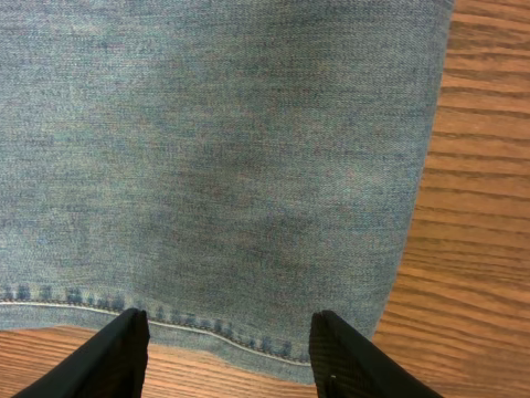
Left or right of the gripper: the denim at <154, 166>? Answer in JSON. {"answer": "left"}
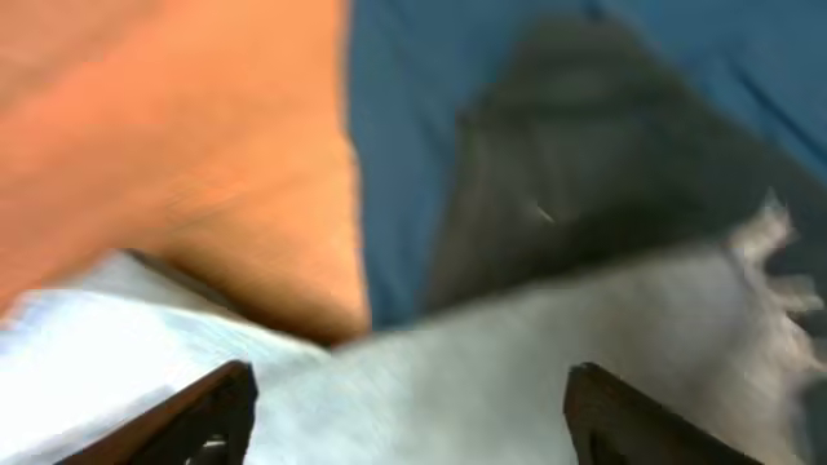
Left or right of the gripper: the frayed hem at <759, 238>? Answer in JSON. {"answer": "right"}
